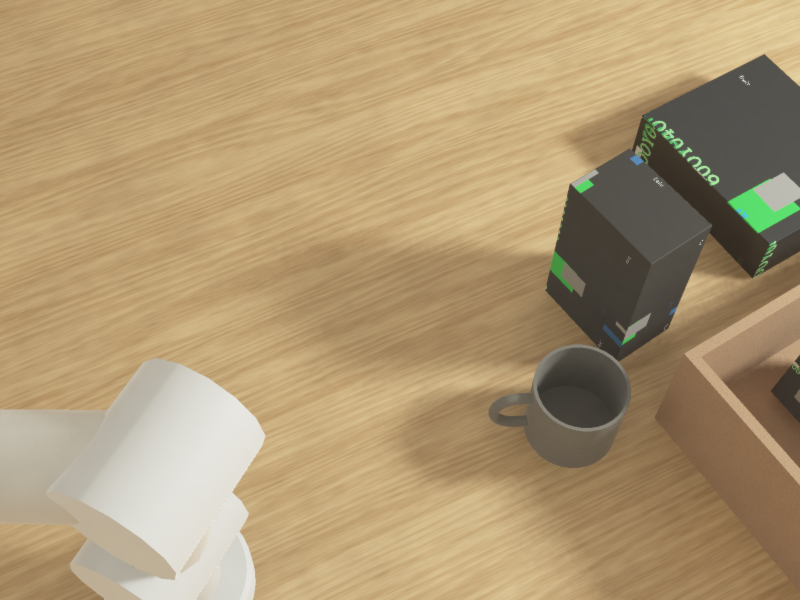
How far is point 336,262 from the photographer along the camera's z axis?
1110 millimetres

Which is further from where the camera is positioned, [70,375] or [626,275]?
[70,375]

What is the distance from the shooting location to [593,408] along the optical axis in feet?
3.353

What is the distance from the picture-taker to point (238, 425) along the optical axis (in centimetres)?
67.3

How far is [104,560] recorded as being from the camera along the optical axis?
0.784 meters

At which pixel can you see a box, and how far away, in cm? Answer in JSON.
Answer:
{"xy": [624, 254], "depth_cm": 93.4}

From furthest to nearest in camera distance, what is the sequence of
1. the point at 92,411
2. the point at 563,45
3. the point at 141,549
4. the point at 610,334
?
the point at 563,45, the point at 610,334, the point at 92,411, the point at 141,549

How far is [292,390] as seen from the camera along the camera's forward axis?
1.032 metres

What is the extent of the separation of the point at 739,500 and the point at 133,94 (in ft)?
2.502

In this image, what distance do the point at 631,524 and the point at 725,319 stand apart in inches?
9.46

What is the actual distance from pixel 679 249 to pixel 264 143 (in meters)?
0.482

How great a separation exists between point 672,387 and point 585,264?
0.134m

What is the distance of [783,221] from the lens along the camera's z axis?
1072 mm

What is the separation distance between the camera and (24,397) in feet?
3.361

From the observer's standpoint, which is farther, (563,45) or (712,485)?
(563,45)

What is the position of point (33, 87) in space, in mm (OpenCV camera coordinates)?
(-408, -236, 1230)

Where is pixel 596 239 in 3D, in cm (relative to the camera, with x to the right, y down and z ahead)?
(17.1, -5.3, 96.1)

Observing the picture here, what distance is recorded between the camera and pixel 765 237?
41.78 inches
